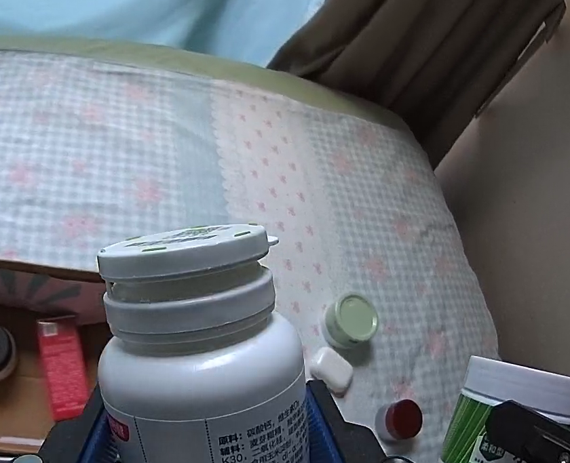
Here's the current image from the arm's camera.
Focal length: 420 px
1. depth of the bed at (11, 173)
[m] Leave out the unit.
0.460
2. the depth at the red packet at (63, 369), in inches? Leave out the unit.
13.4
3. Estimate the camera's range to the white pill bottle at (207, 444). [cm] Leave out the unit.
7.7
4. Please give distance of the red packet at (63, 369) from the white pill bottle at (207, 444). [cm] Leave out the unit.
33.7
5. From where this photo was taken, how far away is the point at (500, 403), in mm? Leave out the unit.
156
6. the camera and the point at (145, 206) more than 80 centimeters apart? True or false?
false
